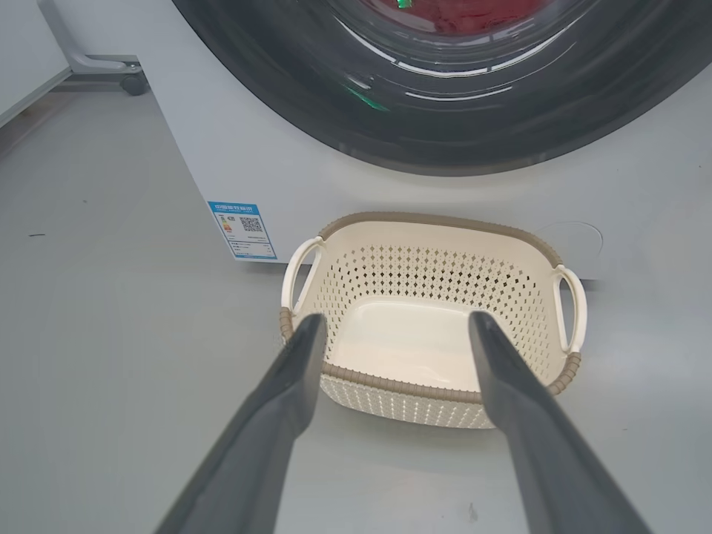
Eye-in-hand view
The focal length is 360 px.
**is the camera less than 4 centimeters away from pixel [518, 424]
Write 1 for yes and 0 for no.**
0

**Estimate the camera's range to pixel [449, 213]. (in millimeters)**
I'd estimate 445 millimeters.

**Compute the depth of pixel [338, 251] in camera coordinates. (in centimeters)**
It's 45.5 centimeters away.

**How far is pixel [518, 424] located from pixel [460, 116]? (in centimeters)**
Roughly 31.1 centimeters.

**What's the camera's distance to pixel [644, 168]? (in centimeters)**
Close to 36.2 centimeters.

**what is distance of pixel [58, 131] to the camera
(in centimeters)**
The depth is 91.8 centimeters.

